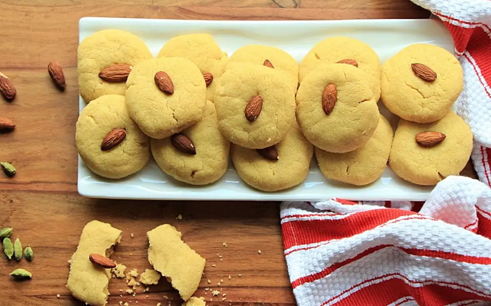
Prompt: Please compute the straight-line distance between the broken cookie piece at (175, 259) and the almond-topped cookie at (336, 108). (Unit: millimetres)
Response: 165 millimeters

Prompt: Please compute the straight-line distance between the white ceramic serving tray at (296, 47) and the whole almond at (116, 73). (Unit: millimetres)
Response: 141 millimeters

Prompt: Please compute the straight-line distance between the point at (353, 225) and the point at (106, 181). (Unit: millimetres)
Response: 190 millimeters

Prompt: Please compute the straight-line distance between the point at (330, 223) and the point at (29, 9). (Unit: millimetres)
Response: 292 millimeters

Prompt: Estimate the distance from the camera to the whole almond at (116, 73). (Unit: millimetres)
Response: 497 millimeters

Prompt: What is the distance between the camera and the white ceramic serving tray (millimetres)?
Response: 527 millimeters

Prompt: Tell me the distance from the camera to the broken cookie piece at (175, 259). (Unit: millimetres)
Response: 509 millimeters

